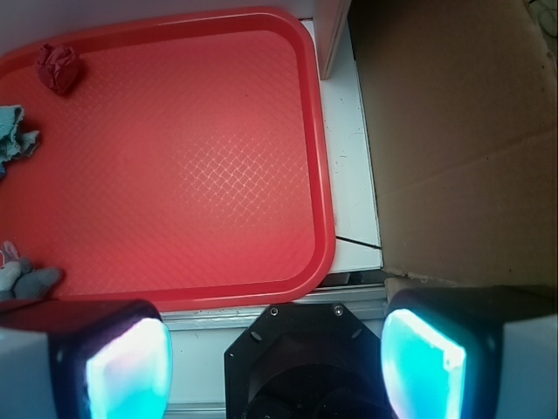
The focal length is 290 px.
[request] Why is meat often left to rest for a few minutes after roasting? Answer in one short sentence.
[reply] Resting helps the meat keep its juices when it is cut.
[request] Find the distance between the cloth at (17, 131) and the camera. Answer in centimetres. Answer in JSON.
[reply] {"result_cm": 26.6}
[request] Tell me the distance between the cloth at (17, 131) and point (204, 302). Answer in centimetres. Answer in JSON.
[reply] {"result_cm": 25.4}
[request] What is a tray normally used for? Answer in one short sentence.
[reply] A tray is normally used for carrying or holding items such as food and drinks.
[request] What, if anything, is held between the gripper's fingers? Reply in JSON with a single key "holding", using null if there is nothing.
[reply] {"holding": null}
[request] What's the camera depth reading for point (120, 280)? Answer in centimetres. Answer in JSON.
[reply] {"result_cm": 28.1}
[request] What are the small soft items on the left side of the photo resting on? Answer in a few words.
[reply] A red plastic tray
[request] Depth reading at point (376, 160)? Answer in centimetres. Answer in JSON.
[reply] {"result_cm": 27.1}
